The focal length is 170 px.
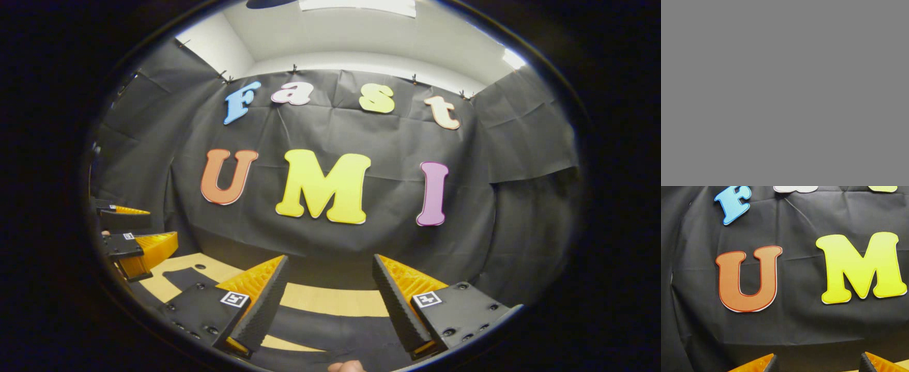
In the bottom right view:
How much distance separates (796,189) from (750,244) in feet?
1.199

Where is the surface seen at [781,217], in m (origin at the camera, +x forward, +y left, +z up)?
(0.674, 0.027, 0.302)

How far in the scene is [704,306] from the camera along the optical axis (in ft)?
2.213

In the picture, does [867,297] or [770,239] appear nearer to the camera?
[867,297]

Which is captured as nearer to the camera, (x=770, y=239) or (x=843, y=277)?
(x=843, y=277)

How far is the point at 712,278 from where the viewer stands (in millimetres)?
696

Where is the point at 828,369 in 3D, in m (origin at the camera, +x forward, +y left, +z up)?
(0.541, -0.151, -0.400)

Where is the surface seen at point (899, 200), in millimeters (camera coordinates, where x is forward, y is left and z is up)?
(569, -516, 449)

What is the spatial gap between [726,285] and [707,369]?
0.479 meters

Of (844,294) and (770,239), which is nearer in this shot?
(844,294)

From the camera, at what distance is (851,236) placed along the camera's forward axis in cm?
59.2

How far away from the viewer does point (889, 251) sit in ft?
1.792

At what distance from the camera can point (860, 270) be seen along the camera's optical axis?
1.840ft

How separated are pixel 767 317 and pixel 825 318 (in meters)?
0.215

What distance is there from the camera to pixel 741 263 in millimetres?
673

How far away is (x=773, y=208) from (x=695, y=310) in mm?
624

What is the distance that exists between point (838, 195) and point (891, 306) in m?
0.590

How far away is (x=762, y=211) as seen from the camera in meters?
0.704

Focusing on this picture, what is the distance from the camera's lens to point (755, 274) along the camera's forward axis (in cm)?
65.0

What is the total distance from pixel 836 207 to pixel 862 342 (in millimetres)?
638

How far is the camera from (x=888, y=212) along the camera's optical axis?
0.574 m
